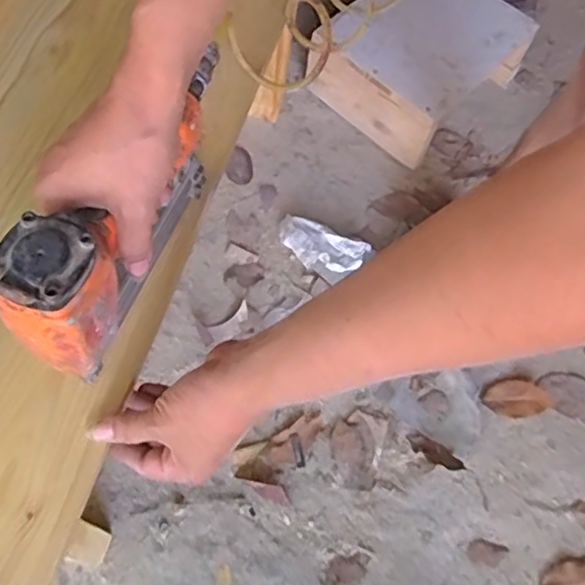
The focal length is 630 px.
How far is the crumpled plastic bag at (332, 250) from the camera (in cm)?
98.0
